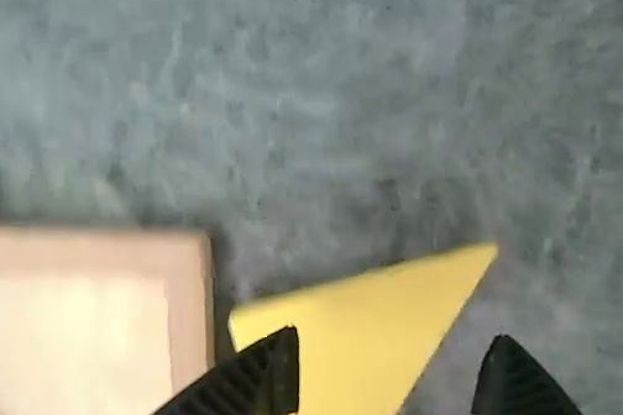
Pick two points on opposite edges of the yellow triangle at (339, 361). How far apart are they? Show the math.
Real size: about 4.8 cm
Edges: (247, 305), (403, 401)
Size in pixels = sqrt((403 - 247)^2 + (401 - 305)^2) = 183 px
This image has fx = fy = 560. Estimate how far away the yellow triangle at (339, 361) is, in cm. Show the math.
Distance = focal length * real size / size in pixels = 560 * 4.8 / 183 = 14.7 cm
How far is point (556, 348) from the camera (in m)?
0.158
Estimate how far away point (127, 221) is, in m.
0.149
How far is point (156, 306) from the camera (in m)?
0.151
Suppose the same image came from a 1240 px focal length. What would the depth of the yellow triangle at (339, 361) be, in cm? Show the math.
Distance = focal length * real size / size in pixels = 1240 * 4.8 / 183 = 32.5 cm
